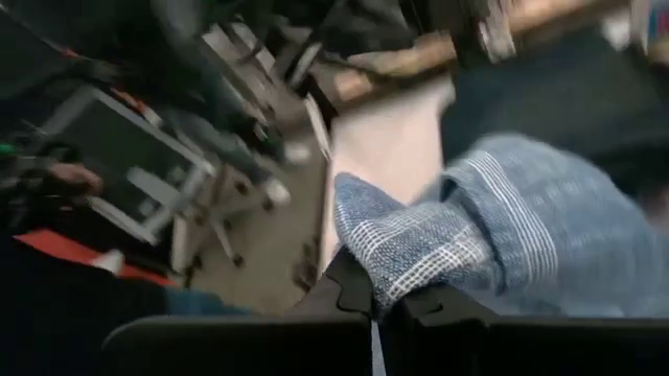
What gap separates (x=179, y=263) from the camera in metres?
2.33

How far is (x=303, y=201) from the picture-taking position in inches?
79.62

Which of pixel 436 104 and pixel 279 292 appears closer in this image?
pixel 436 104

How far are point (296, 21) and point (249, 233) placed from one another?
1.91m

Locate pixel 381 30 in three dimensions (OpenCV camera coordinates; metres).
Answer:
(0.042, -0.153, 0.321)

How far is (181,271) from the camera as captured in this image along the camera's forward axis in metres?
2.28

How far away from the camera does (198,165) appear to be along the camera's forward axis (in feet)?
5.95

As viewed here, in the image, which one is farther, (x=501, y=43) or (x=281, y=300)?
(x=281, y=300)

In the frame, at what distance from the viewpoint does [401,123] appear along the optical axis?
76.2cm

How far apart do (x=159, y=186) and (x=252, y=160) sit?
1.773ft

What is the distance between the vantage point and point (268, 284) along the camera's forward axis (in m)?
1.80

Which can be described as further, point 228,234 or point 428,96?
point 228,234

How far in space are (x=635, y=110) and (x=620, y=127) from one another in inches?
1.06

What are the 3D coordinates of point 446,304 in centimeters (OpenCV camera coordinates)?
(2.0, 2.1, 6.1)

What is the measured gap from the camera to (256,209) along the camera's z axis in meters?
2.22

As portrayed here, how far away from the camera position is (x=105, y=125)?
5.049ft

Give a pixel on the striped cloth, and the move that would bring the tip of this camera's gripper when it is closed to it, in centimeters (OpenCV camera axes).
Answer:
(419, 245), offset (0.9, -0.5, -2.9)

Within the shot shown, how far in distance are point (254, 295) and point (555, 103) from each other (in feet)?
5.50
